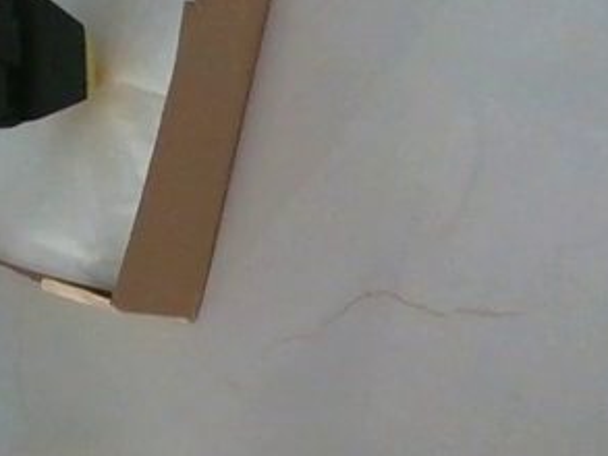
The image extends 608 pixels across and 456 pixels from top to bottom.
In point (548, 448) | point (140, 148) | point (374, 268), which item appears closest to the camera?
point (548, 448)

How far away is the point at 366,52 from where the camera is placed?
37.9 cm

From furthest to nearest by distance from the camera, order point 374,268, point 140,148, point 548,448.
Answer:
1. point 140,148
2. point 374,268
3. point 548,448

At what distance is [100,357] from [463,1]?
0.267 m

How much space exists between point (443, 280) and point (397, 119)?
2.96 inches

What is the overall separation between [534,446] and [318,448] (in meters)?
0.101

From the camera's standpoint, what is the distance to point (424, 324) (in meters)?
0.341

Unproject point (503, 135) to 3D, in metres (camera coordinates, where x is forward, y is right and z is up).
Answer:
(0.334, 0.080, 0.036)

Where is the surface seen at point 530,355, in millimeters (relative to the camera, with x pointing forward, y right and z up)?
(313, 87, -50)

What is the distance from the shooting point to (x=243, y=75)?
1.334ft

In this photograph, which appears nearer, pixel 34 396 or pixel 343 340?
pixel 343 340

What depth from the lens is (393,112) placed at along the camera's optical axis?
0.366m

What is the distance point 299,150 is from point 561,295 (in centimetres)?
14.4

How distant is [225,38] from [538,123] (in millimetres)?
151

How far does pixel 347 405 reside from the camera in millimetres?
357

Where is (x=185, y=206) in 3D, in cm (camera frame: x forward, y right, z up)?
(39.3, -5.7, 1.0)

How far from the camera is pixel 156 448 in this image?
0.421 metres

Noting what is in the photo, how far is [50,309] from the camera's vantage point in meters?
0.487

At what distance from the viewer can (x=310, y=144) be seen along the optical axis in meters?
0.390

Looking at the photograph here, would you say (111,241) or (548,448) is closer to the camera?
(548,448)

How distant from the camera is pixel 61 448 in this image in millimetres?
466

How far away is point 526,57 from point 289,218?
0.128m
